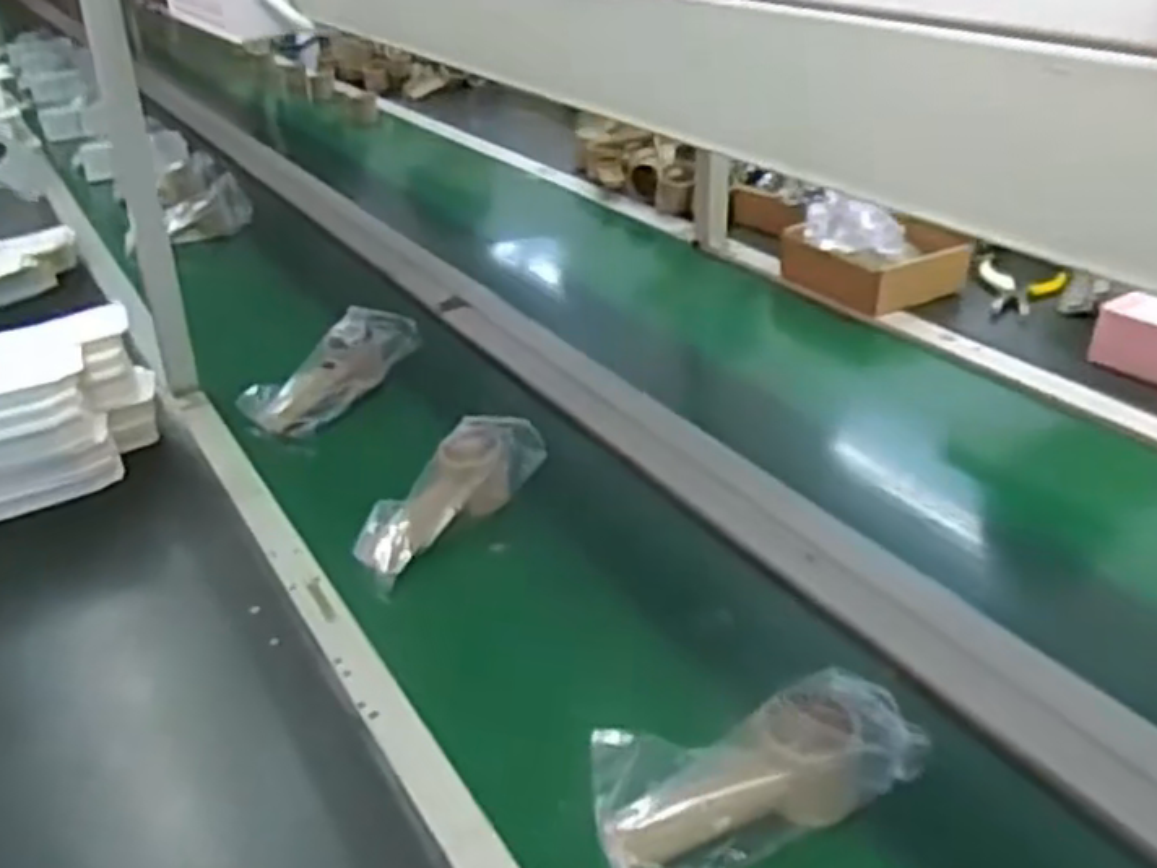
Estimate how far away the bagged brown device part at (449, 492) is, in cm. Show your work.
Opposite edges: (374, 576), (530, 420)
True size: about 18.9 cm
Size in the image = sqrt((530 - 374)^2 + (576 - 420)^2) = 221 px
Focal length: about 1070 px
Depth = focal length * true size / size in the image = 1070 * 18.9 / 221 = 91.5 cm
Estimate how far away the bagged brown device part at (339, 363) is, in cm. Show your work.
Opposite edges: (257, 431), (405, 315)
True size: about 19.8 cm
Size in the image = sqrt((405 - 257)^2 + (431 - 315)^2) = 188 px
Depth = focal length * true size / size in the image = 1070 * 19.8 / 188 = 112.7 cm
